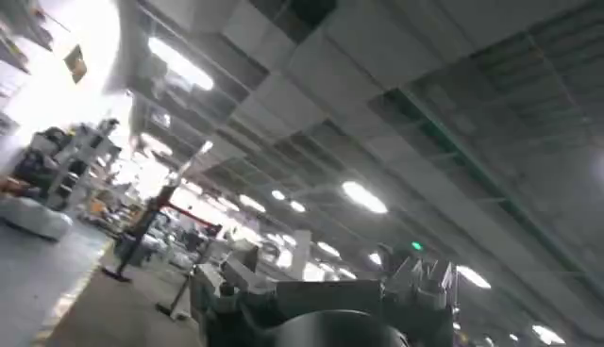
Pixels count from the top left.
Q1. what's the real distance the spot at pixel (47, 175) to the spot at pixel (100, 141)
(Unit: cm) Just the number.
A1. 118.2

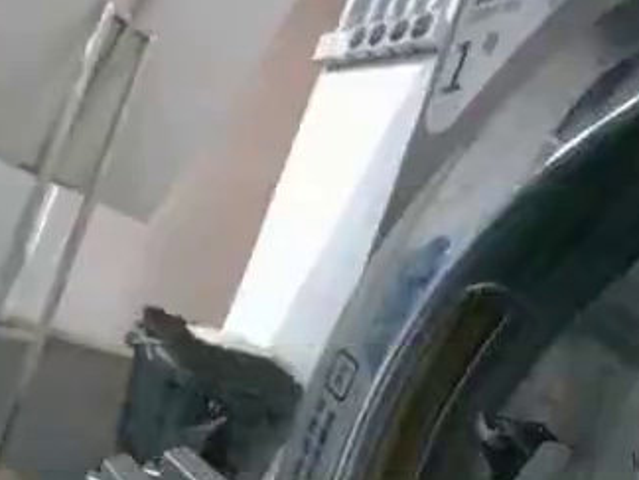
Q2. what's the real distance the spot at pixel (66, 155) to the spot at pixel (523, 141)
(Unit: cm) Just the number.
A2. 125.4

